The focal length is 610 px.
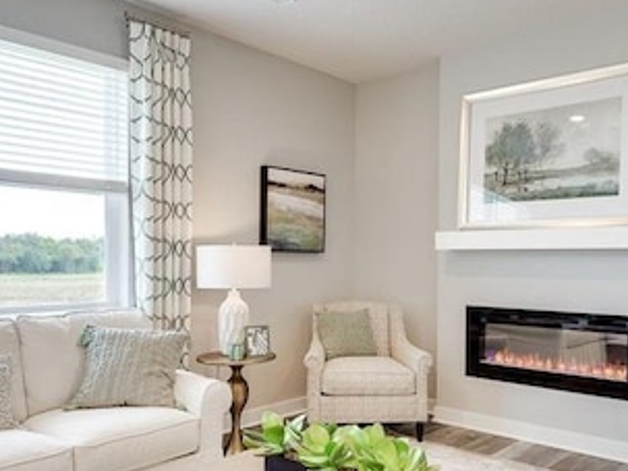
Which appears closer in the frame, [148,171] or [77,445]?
[77,445]

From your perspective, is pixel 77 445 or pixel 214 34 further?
pixel 214 34

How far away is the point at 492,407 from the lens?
13.4 ft

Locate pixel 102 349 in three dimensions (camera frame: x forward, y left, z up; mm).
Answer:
(2951, 988, -547)

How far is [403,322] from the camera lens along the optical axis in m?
4.60

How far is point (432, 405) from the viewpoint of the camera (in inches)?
176

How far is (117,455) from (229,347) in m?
1.10

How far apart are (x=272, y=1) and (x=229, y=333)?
1917 mm

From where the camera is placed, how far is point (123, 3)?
3.75 meters

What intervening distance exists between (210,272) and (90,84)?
4.15 ft

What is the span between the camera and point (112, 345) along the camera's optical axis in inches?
116

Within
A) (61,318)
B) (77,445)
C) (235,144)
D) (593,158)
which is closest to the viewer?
(77,445)

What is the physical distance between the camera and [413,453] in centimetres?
170

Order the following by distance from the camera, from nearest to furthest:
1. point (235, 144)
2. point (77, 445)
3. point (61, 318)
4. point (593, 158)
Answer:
point (77, 445) < point (61, 318) < point (593, 158) < point (235, 144)

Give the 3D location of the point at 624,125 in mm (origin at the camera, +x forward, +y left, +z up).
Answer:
(3546, -1849, 645)

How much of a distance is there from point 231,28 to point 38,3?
114 cm

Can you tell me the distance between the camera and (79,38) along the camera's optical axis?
3565 mm

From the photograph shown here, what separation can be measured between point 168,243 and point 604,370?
276cm

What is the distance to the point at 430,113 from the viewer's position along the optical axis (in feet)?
15.5

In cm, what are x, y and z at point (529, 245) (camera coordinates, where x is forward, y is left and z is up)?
(378, -137, -7)

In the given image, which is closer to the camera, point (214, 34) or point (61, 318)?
point (61, 318)

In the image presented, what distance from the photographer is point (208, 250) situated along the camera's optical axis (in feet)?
11.9

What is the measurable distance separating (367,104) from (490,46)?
1.23 meters
